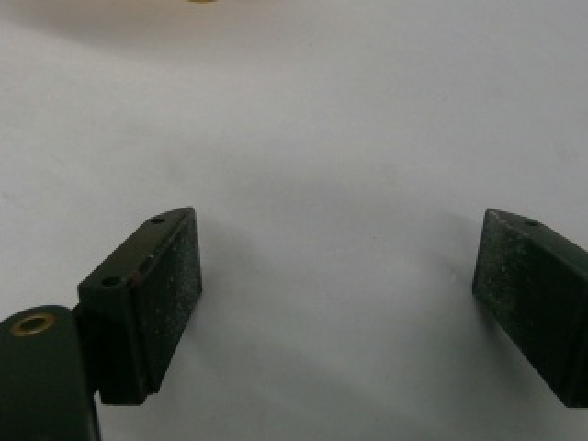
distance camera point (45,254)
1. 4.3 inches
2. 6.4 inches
1.
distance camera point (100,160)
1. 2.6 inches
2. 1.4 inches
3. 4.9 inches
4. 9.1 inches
3.
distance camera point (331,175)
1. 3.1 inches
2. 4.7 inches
2.
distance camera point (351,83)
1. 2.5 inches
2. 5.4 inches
2.
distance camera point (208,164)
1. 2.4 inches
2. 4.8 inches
2.
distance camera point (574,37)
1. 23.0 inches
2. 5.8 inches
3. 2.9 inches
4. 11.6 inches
2.
